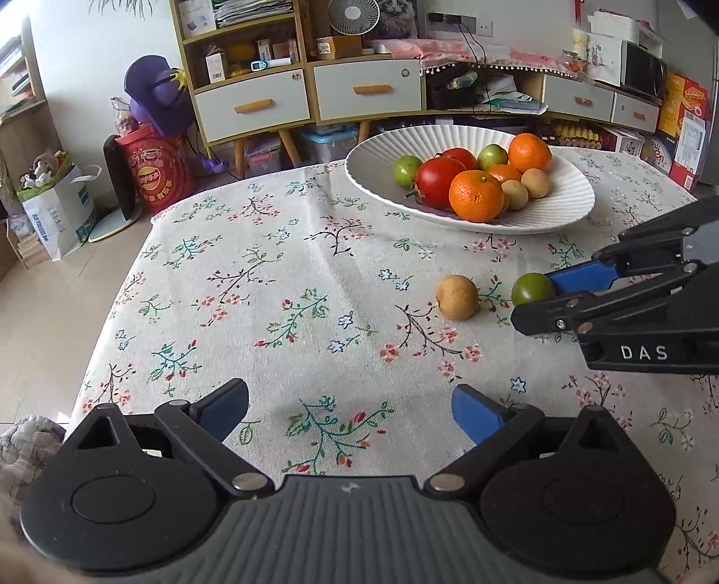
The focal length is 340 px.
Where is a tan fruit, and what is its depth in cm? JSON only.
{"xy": [458, 297], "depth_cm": 17.2}
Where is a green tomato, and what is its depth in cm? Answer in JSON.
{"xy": [405, 165], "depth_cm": 24.1}
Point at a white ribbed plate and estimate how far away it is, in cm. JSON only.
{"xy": [570, 201], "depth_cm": 20.7}
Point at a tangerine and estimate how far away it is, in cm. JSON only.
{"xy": [475, 191], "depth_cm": 18.6}
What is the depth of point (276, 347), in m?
0.184
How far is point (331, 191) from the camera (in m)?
0.306
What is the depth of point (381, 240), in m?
0.234
